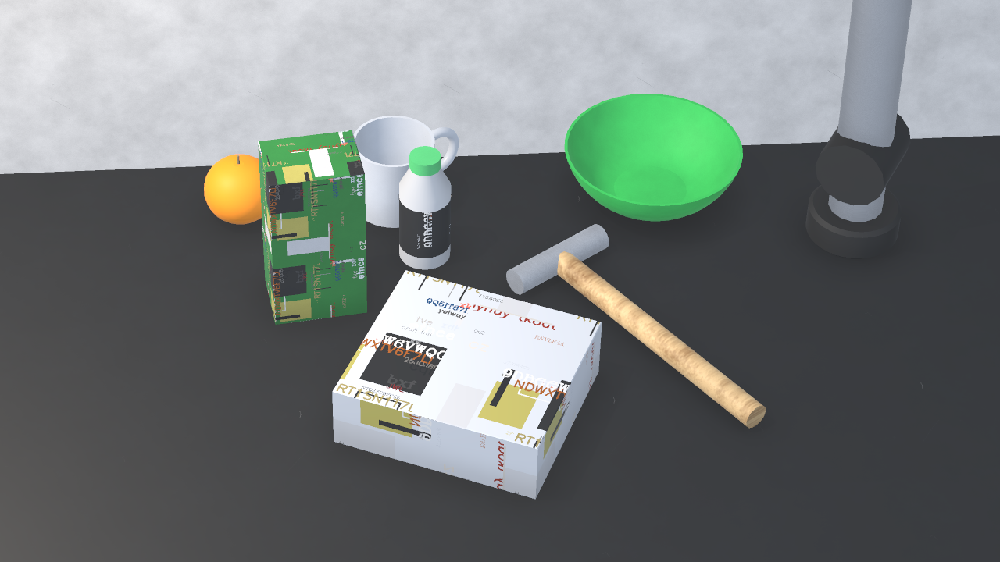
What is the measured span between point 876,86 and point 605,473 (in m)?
0.454

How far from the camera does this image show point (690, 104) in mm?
2588

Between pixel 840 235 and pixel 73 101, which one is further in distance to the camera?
pixel 73 101

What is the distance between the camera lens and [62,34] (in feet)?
9.425

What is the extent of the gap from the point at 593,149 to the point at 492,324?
1.080 ft

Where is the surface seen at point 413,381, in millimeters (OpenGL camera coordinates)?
(-77, -90, -2262)

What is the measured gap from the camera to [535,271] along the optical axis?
8.001 feet

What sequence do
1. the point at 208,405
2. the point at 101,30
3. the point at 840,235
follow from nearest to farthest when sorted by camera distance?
the point at 208,405 → the point at 840,235 → the point at 101,30

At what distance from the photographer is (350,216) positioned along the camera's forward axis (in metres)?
2.338

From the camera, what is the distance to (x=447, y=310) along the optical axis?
2333 mm

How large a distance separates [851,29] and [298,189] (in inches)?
21.21

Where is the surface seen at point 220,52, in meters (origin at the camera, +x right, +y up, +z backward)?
(-0.322, 0.264, -2.910)

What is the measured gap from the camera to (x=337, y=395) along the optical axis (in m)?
2.251

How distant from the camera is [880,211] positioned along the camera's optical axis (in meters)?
2.494

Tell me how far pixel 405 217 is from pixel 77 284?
0.325 m

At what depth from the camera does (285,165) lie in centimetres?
231.2

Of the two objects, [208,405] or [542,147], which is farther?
[542,147]

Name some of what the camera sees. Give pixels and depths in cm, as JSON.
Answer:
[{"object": "bottle", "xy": [424, 211], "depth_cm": 242.2}]
